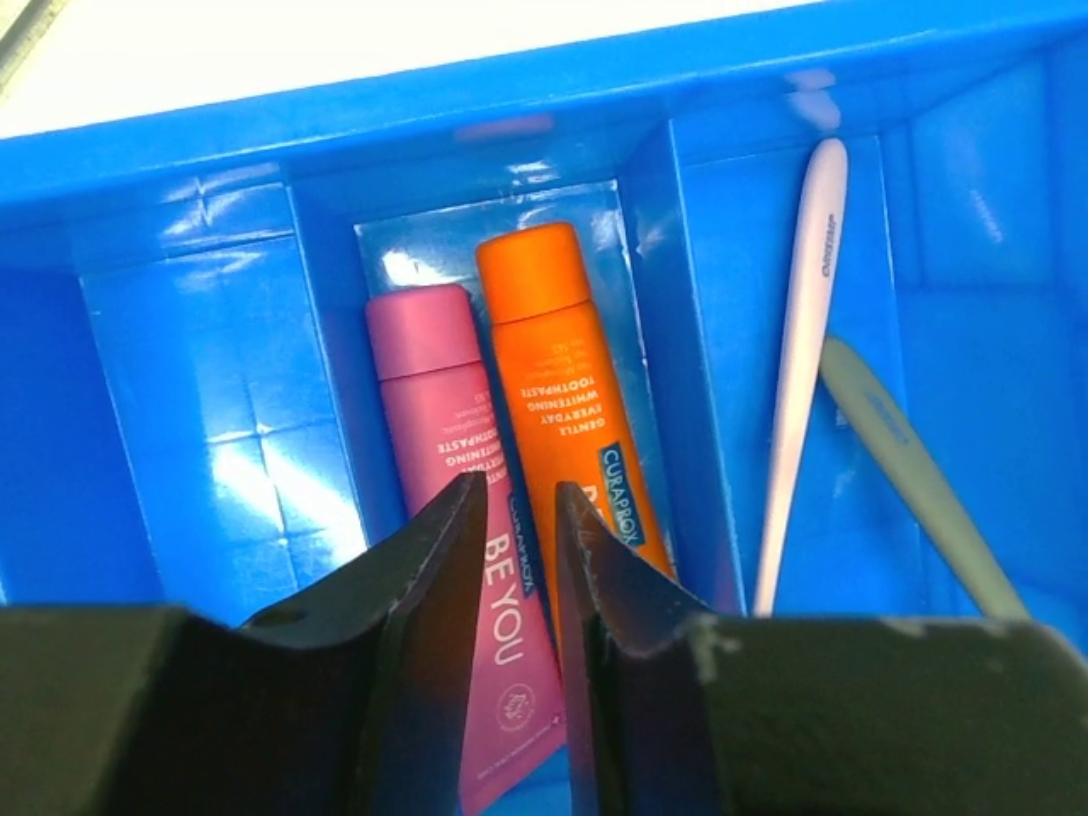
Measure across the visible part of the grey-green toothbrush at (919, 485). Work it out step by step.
True span: about 1.4 cm
Opposite edges: (901, 498), (942, 471)
Span in pixels = sqrt((942 - 901)^2 + (498 - 471)^2) = 49 px
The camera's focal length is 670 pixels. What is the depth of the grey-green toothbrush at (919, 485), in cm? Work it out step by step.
Depth = focal length * true span / span in pixels = 670 * 1.4 / 49 = 19.1 cm
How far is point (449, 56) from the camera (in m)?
0.202
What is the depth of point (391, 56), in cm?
20.1
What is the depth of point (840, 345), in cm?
21.2
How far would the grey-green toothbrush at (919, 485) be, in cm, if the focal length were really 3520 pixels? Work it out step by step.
Depth = focal length * true span / span in pixels = 3520 * 1.4 / 49 = 100.6 cm
